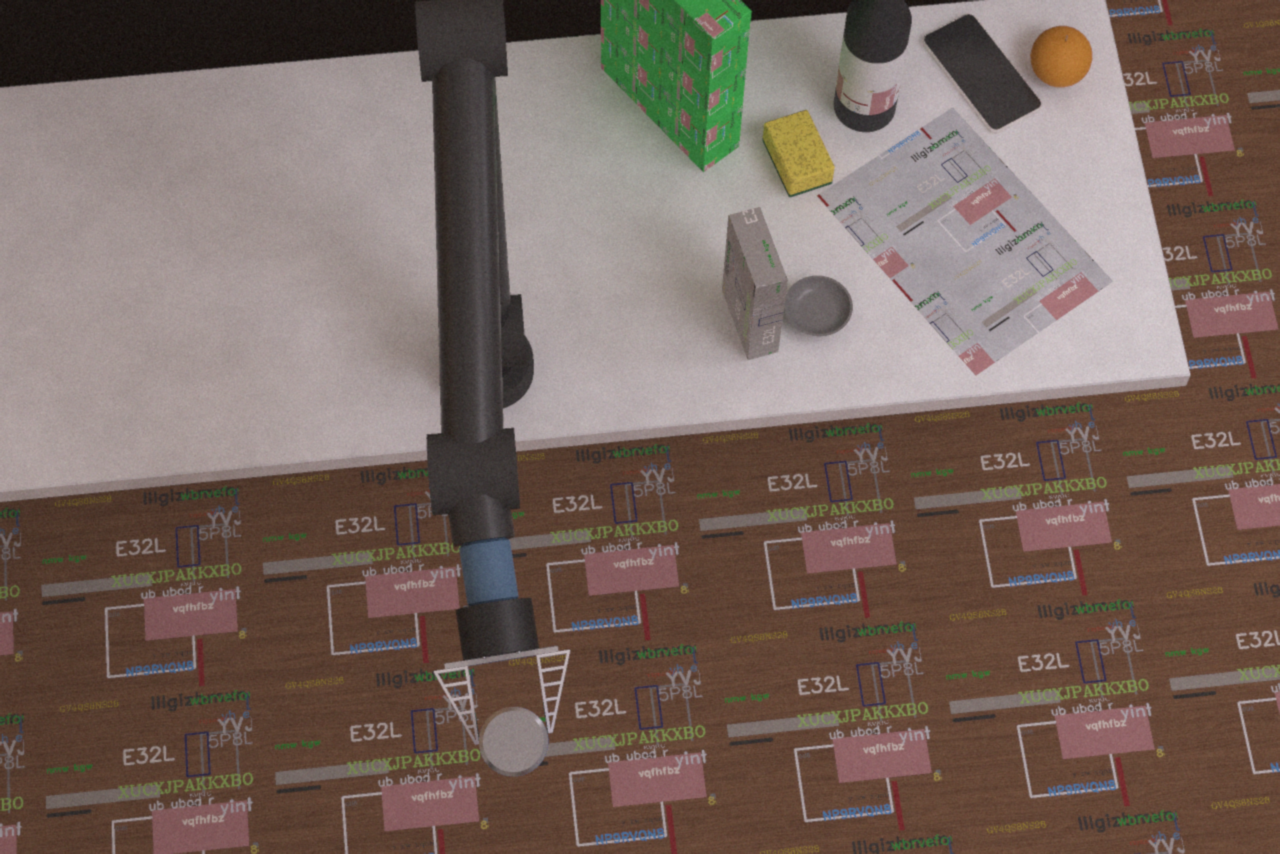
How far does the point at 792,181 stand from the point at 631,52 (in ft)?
0.796

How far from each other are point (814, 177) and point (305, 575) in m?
0.956

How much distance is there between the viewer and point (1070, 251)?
3169 mm

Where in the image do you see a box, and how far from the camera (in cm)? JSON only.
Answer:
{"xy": [754, 283], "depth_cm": 294.5}

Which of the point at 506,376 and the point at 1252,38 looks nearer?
the point at 506,376

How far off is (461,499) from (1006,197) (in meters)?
0.911

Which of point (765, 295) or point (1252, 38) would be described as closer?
point (765, 295)

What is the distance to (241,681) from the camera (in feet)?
11.764

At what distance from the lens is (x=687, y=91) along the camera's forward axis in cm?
309.7

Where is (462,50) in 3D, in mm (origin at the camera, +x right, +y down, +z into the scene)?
(-175, -371, 2647)

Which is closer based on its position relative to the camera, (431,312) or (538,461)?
(431,312)

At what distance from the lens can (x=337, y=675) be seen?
3.591m

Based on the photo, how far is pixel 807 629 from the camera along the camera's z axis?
11.904 ft

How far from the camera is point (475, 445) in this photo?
8.586 feet

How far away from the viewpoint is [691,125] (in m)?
3.149

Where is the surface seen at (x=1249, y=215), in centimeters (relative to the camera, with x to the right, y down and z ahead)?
(88.8, -30.8, 391.5)

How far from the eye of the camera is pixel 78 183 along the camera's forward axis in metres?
3.191

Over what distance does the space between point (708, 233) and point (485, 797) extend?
33.19 inches
